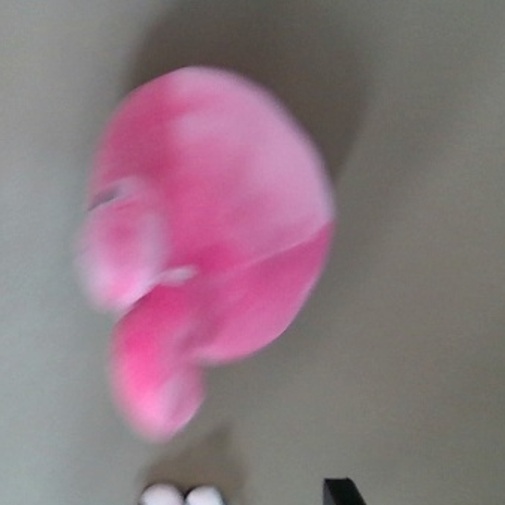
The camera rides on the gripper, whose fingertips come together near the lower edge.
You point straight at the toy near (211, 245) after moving 2 centimetres right and 6 centimetres up.
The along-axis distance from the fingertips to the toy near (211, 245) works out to 16 centimetres.
